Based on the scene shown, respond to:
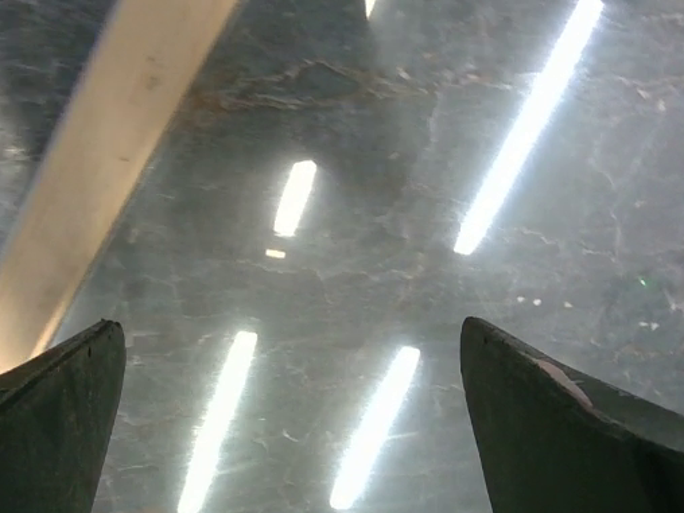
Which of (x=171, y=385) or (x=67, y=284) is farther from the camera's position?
(x=171, y=385)

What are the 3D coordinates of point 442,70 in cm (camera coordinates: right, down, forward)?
(2.4, -4.6, 14.5)

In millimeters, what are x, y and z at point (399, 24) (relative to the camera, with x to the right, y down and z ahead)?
(13, -53, 135)

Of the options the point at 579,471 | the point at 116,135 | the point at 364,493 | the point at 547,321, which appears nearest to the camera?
the point at 579,471

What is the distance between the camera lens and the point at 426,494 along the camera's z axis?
10.47 inches

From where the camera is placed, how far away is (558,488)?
96 mm

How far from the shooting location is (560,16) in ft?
0.477

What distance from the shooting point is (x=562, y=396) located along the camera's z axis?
9.5cm

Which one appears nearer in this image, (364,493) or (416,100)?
(416,100)

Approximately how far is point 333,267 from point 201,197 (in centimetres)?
4.6

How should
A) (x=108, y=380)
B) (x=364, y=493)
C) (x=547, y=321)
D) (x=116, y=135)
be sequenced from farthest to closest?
(x=364, y=493), (x=547, y=321), (x=108, y=380), (x=116, y=135)

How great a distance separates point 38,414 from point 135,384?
8.6 centimetres

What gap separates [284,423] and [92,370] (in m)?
0.102

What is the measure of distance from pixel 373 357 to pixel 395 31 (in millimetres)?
108

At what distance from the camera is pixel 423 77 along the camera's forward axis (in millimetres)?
145

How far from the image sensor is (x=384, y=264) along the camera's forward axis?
177 millimetres

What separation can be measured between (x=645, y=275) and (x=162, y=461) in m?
0.185

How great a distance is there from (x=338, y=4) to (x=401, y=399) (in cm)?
14.4

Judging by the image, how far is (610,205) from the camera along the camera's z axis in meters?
0.188

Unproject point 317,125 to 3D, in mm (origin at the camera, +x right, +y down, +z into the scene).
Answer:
(-6, -32, 145)

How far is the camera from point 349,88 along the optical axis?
0.463ft

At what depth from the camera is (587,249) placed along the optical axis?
0.197m

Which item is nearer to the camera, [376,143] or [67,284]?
[67,284]
